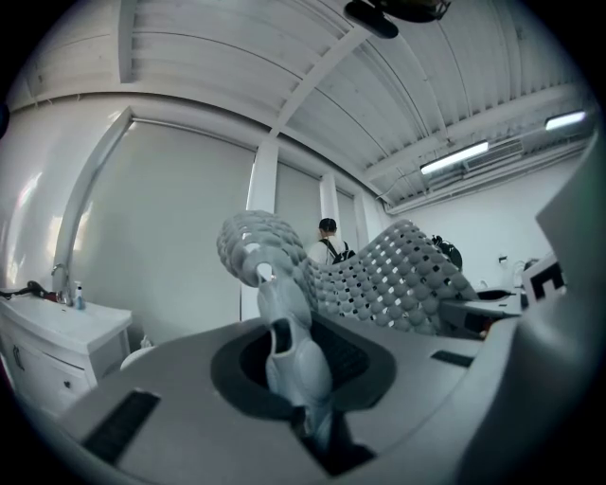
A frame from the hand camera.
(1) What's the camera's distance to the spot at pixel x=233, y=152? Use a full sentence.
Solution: The depth of the spot at pixel x=233, y=152 is 1240 mm.
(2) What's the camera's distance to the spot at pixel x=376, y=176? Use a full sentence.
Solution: The depth of the spot at pixel x=376, y=176 is 2022 mm.
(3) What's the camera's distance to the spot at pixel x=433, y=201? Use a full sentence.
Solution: The depth of the spot at pixel x=433, y=201 is 2287 mm.
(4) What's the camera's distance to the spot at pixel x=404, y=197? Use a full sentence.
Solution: The depth of the spot at pixel x=404, y=197 is 2755 mm.
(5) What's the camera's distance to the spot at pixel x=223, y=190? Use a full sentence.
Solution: The depth of the spot at pixel x=223, y=190 is 1146 mm.
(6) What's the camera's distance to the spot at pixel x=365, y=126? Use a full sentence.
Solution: The depth of the spot at pixel x=365, y=126 is 1389 mm.
